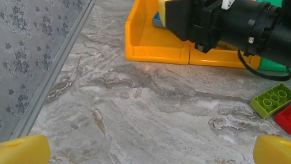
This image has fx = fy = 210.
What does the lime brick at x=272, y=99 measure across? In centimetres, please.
3.6 cm.
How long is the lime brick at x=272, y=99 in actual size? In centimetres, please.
6.9 cm.
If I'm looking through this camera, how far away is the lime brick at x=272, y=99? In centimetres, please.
33.4 cm.
